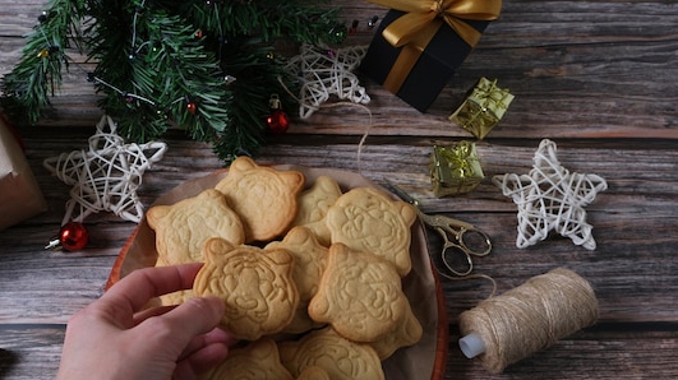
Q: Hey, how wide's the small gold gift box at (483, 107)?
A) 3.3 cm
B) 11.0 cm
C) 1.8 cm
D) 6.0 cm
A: A)
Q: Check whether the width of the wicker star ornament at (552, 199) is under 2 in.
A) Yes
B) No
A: B)
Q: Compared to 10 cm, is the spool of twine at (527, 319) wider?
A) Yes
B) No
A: B)
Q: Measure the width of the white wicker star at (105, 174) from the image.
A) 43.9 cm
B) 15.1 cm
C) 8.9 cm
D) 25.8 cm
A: C)
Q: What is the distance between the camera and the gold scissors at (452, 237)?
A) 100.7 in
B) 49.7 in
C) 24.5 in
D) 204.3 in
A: C)
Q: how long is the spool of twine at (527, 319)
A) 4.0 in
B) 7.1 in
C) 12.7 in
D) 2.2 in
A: A)
